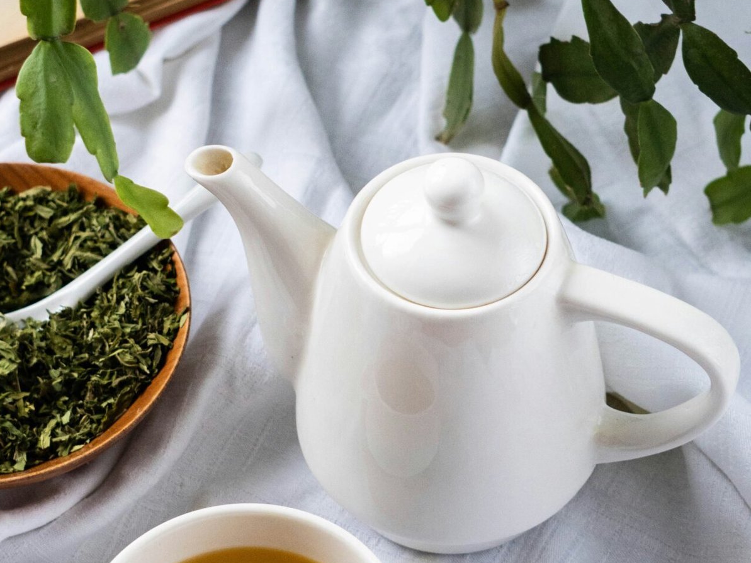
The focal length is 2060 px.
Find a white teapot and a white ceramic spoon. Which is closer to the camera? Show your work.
White teapot: at (454, 344), depth ≈ 64.2 cm
White ceramic spoon: at (109, 263), depth ≈ 80.3 cm
Compare the depths: 64.2 < 80.3
Closer to the camera: white teapot
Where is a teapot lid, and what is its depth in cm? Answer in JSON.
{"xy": [452, 233], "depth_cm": 64.5}
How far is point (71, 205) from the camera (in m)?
0.842
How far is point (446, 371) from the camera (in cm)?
64.9
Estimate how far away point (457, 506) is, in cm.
68.3
